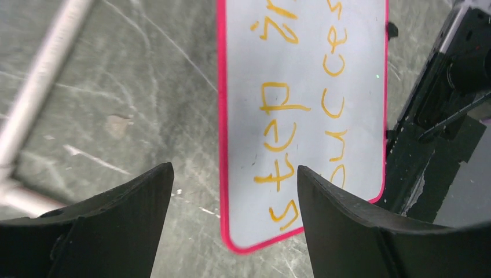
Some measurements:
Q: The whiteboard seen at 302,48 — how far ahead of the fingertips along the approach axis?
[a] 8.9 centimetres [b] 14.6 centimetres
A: b
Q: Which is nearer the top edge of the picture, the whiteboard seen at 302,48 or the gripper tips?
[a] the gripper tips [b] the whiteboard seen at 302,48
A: b
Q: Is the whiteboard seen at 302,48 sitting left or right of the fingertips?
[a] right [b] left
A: a
